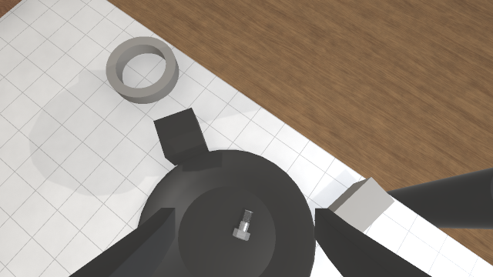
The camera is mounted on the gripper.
Q1. How far forward must the end effector still travel before its fingertips come level with the roll of tape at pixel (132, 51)? A rough figure will do. Don't use digits.
A1. twelve inches

Q2. From the tips of the fingers, how far forward along the approach axis is the block at pixel (362, 204)? A rough figure will do. Don't use digits.
A2. seven inches

Q3. Would moving the gripper 4.2 inches in its pointing direction leave it still before the block at pixel (180, 136)? True or false?
A3. true

Q4. By how much, and which way, is the block at pixel (362, 204) off to the side of the gripper? A rough figure will do. Don't use digits.
A4. six inches right

